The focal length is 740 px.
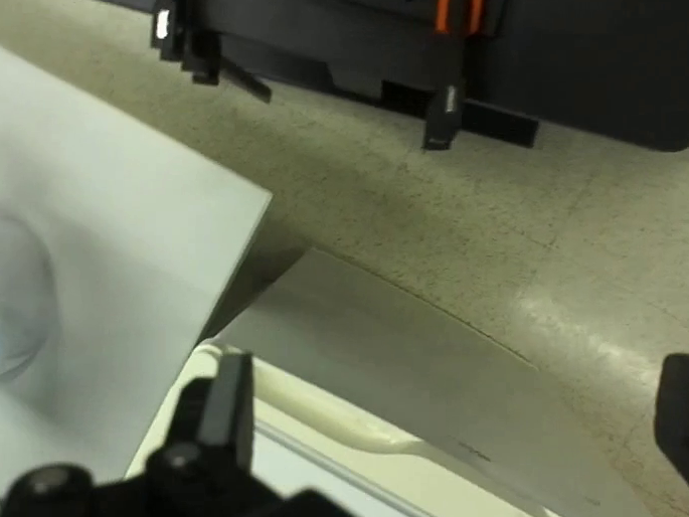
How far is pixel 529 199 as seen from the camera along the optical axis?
4.455 feet

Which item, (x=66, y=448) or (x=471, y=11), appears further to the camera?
(x=66, y=448)

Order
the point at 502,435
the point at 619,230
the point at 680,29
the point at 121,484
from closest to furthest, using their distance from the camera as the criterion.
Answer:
the point at 121,484, the point at 680,29, the point at 502,435, the point at 619,230

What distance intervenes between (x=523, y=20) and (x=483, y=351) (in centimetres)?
73.7

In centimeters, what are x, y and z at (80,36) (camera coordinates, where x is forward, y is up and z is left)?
(140.7, 41.8, 49.9)

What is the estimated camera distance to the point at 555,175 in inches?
53.14

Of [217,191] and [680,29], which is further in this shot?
[217,191]

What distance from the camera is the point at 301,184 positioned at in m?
1.39

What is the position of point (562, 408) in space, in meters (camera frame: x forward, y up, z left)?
(1.033, -0.211, -0.305)

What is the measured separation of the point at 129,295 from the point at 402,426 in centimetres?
29.3

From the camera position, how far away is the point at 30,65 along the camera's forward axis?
679mm

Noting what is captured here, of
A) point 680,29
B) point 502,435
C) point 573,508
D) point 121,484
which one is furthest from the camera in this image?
point 502,435

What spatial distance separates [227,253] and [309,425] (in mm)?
202

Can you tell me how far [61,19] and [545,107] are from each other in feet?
3.83

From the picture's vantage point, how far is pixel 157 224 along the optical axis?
2.232ft

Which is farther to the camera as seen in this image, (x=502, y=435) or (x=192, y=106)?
(x=192, y=106)

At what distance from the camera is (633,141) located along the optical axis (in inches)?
20.24

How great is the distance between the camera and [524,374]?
1165mm

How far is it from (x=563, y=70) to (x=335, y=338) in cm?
35.2

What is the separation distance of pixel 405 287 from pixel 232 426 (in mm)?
1276

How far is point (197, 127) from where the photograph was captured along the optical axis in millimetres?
1403

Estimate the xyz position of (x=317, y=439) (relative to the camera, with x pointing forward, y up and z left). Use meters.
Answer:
(0.538, -0.134, 0.020)

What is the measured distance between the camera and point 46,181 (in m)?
0.69
